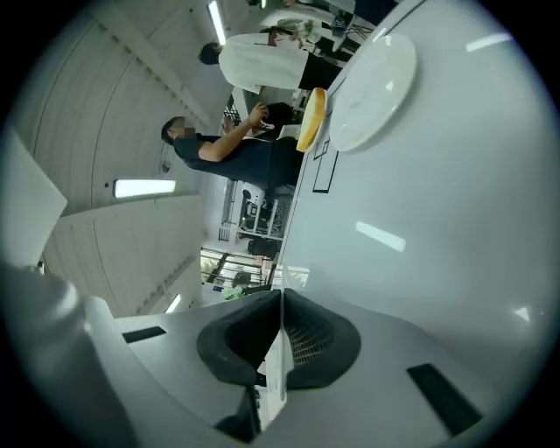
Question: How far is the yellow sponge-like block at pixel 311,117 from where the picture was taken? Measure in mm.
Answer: 193 mm

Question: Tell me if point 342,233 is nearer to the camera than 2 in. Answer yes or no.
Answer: no

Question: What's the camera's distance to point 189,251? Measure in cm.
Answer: 344.2 cm

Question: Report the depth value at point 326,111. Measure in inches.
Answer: 8.6 in

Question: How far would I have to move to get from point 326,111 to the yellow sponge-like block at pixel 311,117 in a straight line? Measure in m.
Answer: 0.068 m

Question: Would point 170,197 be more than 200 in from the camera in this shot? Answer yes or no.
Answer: no

